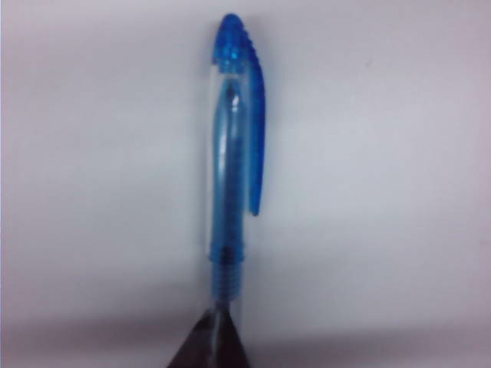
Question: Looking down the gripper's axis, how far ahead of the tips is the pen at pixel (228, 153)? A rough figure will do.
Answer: 3 cm

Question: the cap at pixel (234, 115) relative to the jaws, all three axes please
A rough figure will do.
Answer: 0 cm to the right, 5 cm up, 3 cm forward

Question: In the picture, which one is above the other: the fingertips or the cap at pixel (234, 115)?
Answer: the cap at pixel (234, 115)

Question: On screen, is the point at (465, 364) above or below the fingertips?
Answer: below

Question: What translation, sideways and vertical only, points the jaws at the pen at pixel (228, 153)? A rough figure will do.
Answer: 0 cm to the right, 4 cm up

